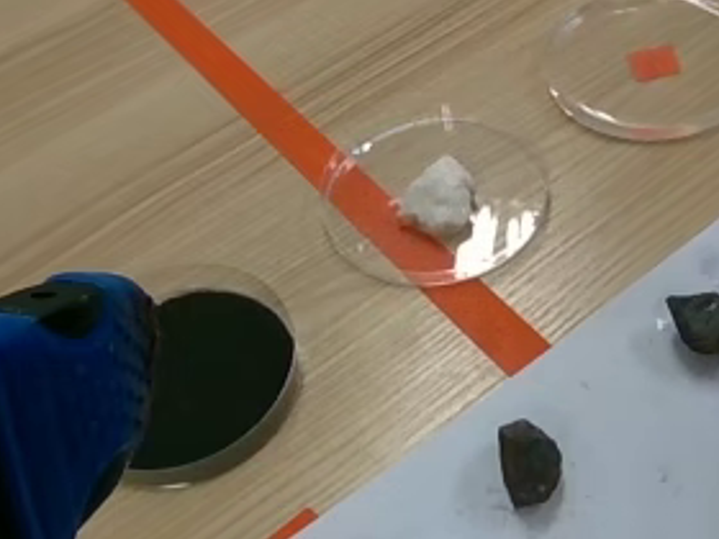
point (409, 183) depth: 41.9cm.
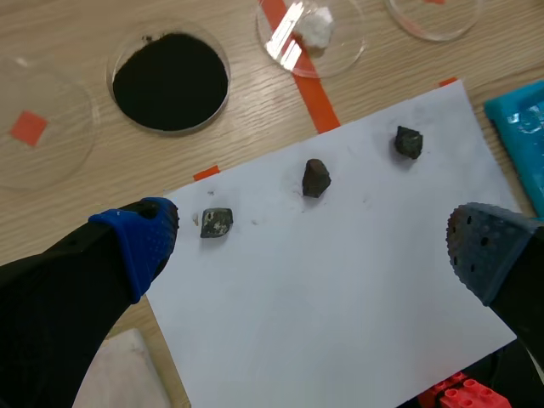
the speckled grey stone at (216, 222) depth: 22.0cm.
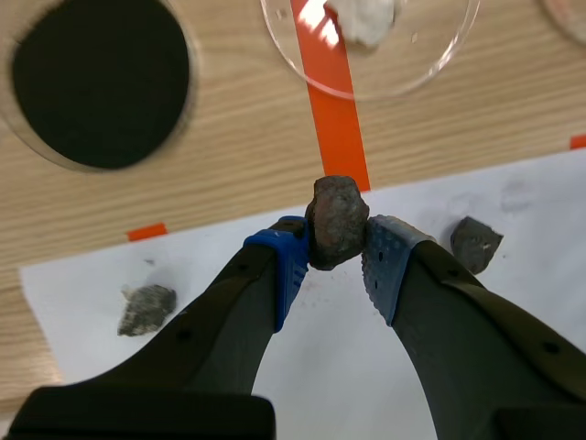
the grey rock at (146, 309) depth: 16.7cm.
